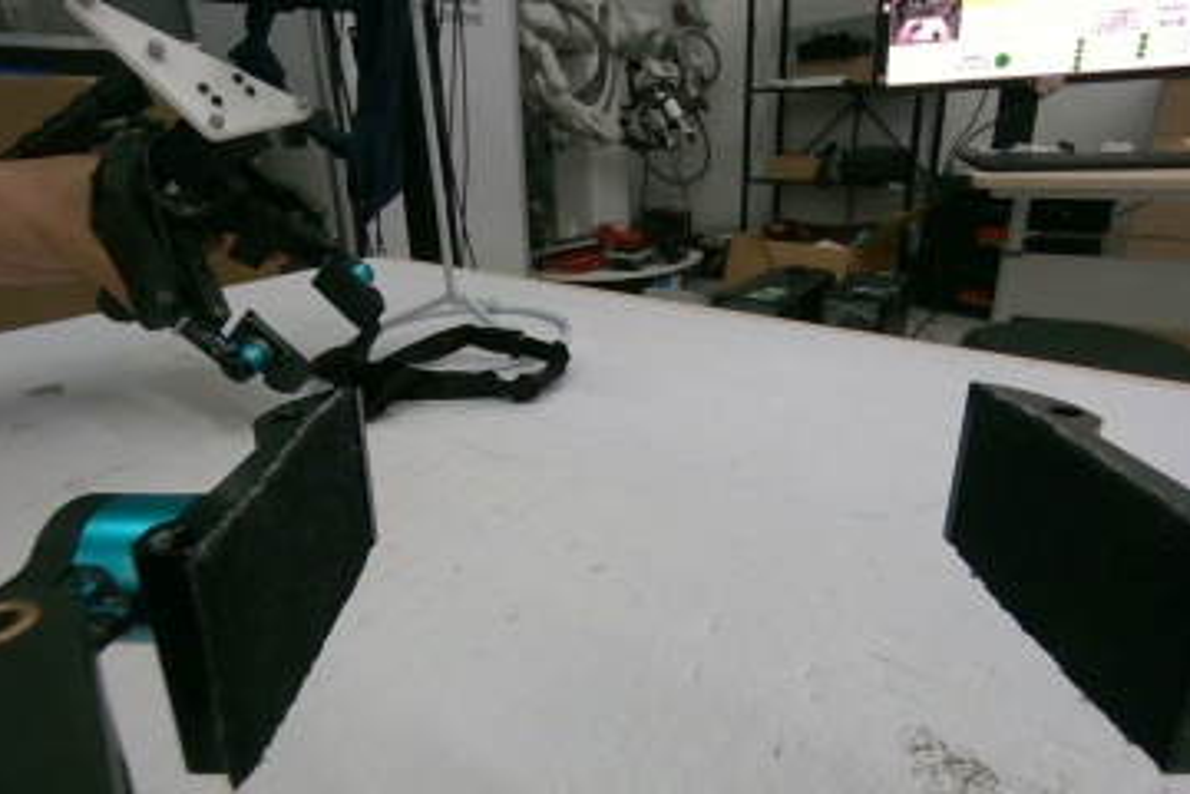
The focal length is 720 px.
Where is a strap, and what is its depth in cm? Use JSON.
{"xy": [391, 382], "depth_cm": 34.5}
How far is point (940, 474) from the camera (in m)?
0.275
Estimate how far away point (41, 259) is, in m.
0.319
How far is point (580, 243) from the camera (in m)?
3.068
